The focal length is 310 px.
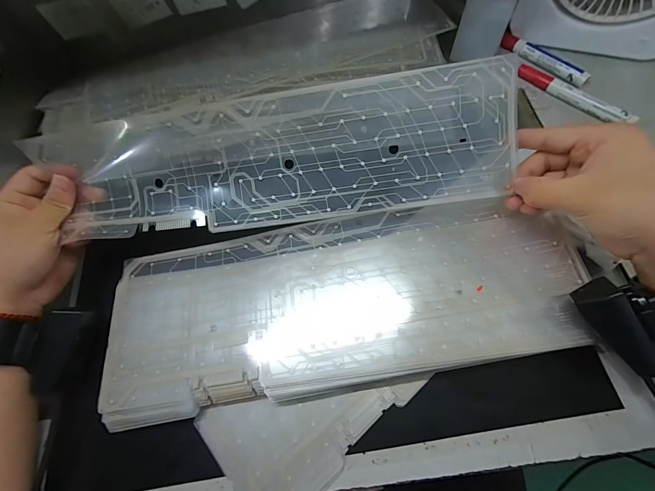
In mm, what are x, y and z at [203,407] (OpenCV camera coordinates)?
(-106, 138, 265)

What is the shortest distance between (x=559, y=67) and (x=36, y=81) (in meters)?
0.651

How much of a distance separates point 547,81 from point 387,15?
21.1 cm

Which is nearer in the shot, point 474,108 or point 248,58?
point 474,108

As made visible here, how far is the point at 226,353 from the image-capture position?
269mm

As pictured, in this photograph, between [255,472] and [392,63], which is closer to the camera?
[255,472]

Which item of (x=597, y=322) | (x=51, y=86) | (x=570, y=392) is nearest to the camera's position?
(x=597, y=322)

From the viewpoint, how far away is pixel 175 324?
286 mm

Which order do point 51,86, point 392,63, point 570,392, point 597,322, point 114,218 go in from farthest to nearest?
point 51,86
point 392,63
point 114,218
point 570,392
point 597,322

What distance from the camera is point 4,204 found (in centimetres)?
27.3

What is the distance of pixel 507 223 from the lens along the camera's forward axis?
29.2 cm

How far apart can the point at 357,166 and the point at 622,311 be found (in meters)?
0.225

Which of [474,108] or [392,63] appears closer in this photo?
[474,108]

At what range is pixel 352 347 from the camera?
0.842ft

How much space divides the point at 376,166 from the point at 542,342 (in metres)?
0.197

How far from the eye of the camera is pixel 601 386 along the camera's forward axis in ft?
0.847

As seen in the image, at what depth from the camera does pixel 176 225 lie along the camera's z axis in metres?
0.290

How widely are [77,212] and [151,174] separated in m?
0.085

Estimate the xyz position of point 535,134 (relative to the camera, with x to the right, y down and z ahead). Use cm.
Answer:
(17.6, -9.4, 26.3)

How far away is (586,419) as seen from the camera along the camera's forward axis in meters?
0.251

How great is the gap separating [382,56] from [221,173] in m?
0.217

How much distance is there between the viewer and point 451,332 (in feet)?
0.837

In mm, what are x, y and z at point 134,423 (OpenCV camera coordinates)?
(-161, 148, 259)
